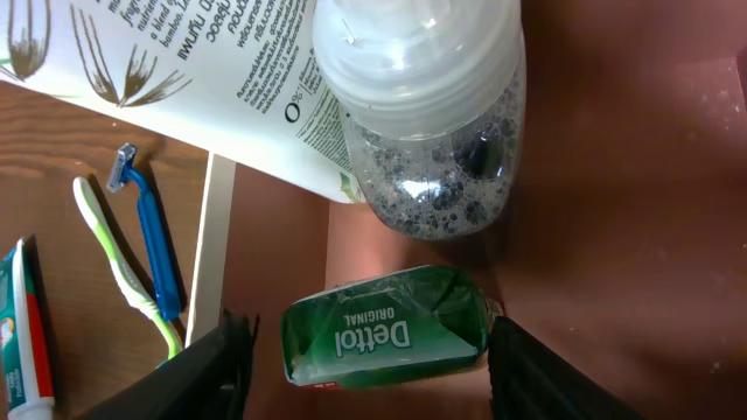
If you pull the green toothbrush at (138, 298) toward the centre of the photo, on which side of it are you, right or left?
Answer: Right
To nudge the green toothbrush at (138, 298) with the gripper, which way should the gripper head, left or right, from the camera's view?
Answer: Left
